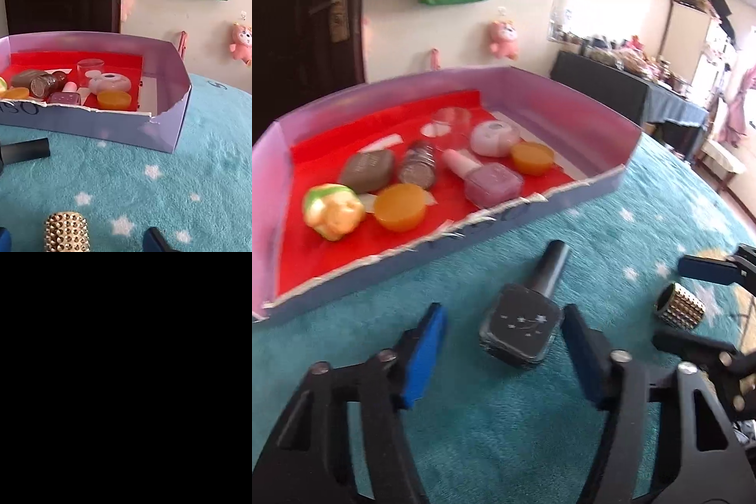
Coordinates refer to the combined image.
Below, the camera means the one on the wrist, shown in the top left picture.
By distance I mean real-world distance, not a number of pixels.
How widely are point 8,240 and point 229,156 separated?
0.215m

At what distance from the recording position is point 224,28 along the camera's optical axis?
3.545 feet

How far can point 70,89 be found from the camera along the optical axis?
0.824 ft

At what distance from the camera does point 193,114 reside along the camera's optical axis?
0.270m

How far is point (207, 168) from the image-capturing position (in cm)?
18.4

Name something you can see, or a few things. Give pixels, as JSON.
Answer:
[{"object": "studded ring", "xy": [67, 245]}]

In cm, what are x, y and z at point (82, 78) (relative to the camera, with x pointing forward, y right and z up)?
(29.1, -5.9, 7.0)

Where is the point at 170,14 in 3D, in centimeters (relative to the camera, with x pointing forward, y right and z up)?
(111.3, 29.3, 66.8)

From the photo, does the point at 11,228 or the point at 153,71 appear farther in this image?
the point at 153,71

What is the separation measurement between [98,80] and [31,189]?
0.161m

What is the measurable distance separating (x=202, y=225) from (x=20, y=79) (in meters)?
0.284

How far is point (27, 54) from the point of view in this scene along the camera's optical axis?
1.180 feet

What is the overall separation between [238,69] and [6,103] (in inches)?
53.83

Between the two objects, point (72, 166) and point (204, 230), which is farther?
point (72, 166)

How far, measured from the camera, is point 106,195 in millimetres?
144

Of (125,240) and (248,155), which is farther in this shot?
(248,155)

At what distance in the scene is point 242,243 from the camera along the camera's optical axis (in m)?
0.122

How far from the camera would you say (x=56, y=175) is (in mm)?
154
